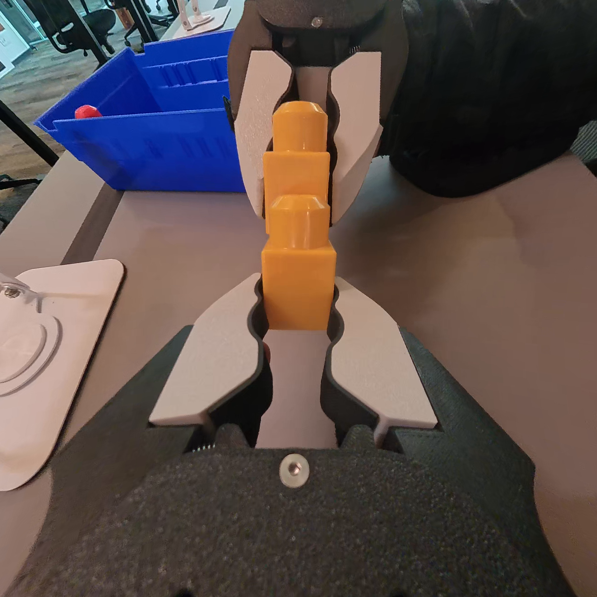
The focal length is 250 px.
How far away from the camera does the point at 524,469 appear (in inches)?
5.93

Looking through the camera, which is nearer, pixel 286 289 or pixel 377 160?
pixel 286 289

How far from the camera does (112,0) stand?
2.750 metres

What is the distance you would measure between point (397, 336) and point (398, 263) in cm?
16.8

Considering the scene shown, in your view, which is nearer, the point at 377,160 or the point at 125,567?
the point at 125,567

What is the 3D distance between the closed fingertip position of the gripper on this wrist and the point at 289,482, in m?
0.104

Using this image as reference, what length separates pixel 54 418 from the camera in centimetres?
21.7

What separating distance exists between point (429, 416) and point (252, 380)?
1.87 inches

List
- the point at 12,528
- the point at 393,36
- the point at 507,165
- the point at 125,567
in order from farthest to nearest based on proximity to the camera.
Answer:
the point at 507,165 → the point at 12,528 → the point at 393,36 → the point at 125,567

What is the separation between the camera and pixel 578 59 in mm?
198

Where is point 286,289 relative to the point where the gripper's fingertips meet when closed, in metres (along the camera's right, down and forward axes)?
(-0.004, 0.006, -0.033)

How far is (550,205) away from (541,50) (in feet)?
0.411

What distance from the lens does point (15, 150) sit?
2.348 m

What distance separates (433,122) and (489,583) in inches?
12.14

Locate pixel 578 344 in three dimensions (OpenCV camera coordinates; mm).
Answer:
(201, 33, 180)

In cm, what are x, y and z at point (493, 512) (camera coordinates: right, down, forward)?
(3.7, 4.1, 4.7)

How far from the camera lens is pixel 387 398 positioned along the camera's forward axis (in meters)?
0.068

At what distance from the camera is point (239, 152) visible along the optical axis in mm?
141

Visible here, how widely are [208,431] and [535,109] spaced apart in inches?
13.72

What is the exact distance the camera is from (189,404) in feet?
0.212

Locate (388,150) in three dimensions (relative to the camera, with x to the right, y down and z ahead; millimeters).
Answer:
(95, -156, 263)

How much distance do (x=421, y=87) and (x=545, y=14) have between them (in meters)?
0.091

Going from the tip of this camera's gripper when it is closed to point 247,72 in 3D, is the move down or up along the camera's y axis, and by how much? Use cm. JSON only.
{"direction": "up", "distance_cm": 11.7}

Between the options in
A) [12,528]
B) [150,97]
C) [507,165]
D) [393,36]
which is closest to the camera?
[393,36]

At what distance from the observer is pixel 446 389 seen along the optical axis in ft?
0.231

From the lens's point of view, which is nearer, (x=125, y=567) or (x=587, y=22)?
(x=125, y=567)

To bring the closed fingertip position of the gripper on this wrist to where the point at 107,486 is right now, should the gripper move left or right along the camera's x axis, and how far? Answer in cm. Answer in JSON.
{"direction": "left", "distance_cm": 3.7}
